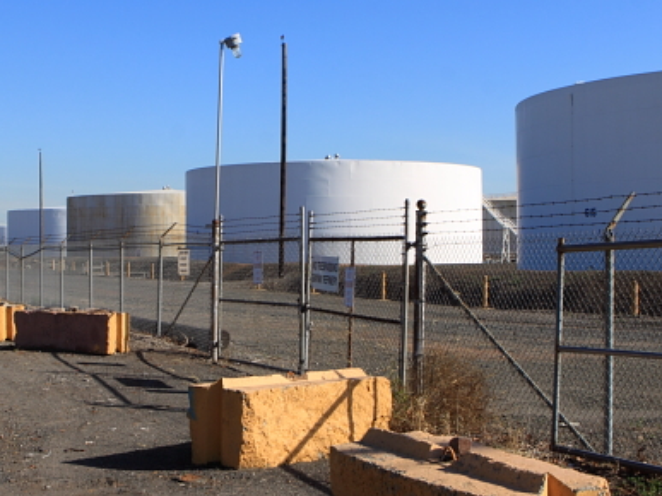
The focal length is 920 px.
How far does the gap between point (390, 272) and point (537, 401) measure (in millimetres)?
25456

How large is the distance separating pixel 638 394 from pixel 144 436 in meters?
6.28

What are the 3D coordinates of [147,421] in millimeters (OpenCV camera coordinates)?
(-1800, 1708, 8996)

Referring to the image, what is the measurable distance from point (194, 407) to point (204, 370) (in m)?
5.52

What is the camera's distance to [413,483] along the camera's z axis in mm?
4750

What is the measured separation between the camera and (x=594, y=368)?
14301 mm

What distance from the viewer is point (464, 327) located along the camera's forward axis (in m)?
20.8

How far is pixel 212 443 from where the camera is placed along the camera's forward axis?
725 cm

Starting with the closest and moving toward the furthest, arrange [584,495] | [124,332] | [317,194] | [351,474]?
[584,495]
[351,474]
[124,332]
[317,194]

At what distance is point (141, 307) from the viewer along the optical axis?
26036 mm

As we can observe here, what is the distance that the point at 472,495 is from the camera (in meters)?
4.36

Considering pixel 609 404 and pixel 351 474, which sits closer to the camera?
pixel 351 474

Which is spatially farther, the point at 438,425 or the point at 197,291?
the point at 197,291

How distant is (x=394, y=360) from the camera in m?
14.2

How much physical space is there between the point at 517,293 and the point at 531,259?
916 centimetres

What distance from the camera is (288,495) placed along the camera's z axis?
643cm

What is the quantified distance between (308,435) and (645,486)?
2471 mm

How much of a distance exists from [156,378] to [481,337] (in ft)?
26.9

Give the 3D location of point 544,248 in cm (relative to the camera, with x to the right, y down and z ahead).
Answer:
(800, 2, 3528)

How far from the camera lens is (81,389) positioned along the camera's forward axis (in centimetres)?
1097

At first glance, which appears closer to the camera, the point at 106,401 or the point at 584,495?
the point at 584,495

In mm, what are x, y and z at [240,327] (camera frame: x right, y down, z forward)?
(-2070, 1814, 20938)

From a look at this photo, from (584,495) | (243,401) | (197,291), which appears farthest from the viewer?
(197,291)
